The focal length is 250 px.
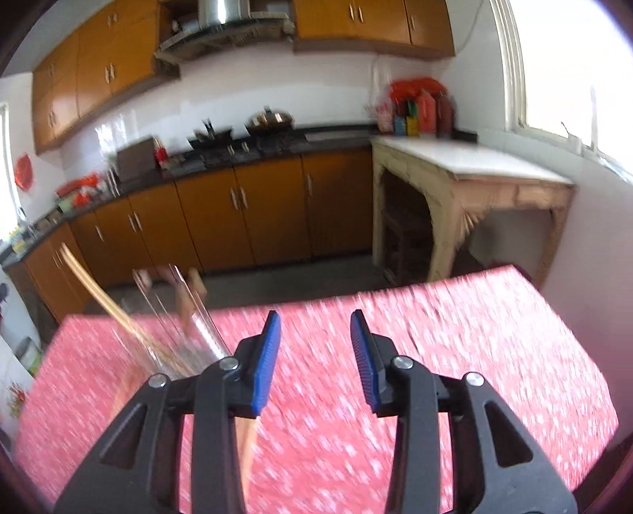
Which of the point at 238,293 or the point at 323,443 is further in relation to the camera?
the point at 238,293

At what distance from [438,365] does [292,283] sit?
1.202 meters

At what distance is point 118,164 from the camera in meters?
1.443

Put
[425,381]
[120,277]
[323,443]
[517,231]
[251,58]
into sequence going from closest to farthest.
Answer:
[425,381], [323,443], [517,231], [251,58], [120,277]

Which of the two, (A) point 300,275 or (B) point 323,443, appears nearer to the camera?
(B) point 323,443

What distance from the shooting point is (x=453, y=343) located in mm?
333

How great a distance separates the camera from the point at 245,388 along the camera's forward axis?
6.9cm

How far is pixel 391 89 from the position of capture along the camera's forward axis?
147.1cm

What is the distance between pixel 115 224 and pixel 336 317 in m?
1.669

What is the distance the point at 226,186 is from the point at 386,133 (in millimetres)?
1208

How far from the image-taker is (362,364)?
0.088 m

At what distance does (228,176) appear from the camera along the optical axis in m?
1.235

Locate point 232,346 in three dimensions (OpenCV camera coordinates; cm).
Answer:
(-13.8, 14.7, 36.7)

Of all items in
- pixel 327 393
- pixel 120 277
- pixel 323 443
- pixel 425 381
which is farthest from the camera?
pixel 120 277

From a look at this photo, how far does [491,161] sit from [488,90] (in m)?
0.814

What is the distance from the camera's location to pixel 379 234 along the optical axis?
1.434 m

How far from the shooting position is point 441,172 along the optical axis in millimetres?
603

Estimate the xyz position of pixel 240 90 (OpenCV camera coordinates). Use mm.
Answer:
(-555, -1220, 1419)

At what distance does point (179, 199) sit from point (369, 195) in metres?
1.134

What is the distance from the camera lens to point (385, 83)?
4.921ft

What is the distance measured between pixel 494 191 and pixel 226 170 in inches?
49.00

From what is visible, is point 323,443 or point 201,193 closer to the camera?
point 323,443

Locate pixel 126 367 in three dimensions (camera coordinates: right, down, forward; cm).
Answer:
(-35.2, 20.4, 31.4)
